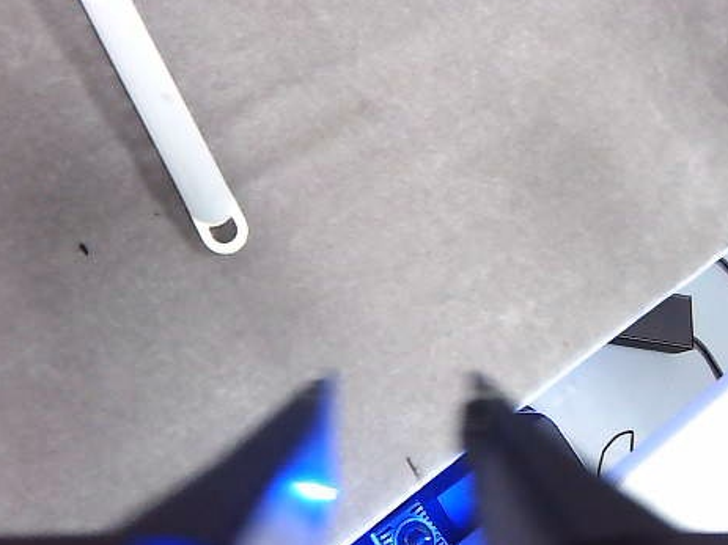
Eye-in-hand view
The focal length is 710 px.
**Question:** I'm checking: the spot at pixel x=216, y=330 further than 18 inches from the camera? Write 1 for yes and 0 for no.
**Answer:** 0

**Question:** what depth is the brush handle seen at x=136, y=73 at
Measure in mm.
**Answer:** Its depth is about 296 millimetres.

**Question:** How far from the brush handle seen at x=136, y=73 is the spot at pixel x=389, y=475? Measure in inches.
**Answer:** Estimated: 7.6 inches.

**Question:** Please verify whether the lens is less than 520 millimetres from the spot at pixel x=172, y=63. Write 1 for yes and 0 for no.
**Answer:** 1

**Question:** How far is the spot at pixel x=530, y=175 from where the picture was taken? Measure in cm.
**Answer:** Approximately 34.6 centimetres.

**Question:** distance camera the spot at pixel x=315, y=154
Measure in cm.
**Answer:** It's about 32.3 centimetres away.

